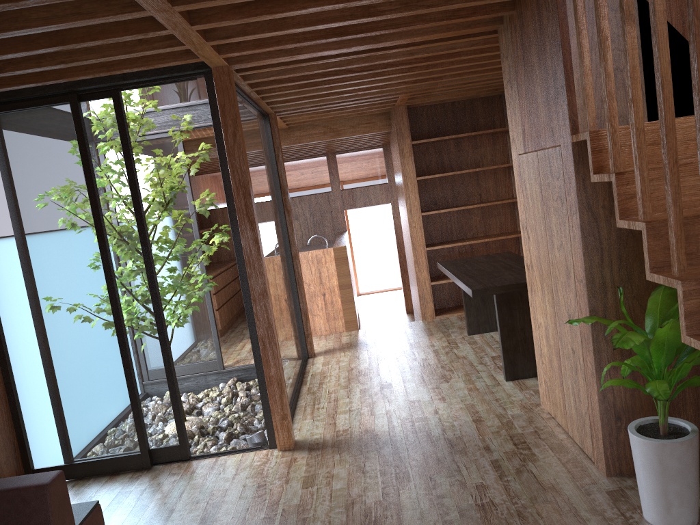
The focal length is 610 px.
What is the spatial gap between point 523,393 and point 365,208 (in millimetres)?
7412

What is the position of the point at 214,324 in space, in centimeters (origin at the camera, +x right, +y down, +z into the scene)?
(-138, 55, 573)

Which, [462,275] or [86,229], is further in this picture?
[462,275]

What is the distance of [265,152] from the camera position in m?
5.08

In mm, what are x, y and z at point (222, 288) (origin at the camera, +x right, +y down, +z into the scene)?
(-1750, 291, 7717)

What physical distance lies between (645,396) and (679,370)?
57 centimetres

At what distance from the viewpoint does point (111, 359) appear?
365cm

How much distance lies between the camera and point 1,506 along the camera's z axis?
8.36 ft

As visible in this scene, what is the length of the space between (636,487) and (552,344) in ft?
2.90

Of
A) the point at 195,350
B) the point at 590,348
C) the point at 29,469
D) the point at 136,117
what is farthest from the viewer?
the point at 195,350

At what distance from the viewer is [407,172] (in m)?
6.40

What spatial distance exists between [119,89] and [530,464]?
3.06 meters

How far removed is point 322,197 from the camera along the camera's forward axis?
8912 mm

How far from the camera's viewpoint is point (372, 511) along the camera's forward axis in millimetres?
2850

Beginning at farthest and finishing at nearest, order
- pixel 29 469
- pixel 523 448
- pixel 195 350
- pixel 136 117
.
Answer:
pixel 195 350 > pixel 136 117 > pixel 29 469 > pixel 523 448

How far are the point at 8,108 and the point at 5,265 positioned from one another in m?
0.91

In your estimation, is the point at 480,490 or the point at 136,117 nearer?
the point at 480,490

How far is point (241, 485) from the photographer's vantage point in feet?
10.9

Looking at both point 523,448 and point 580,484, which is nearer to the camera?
point 580,484

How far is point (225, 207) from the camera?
895cm

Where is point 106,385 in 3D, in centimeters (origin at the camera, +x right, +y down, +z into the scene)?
(-154, 73, 367)

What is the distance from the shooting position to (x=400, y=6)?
289cm

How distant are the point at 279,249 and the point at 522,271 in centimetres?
197
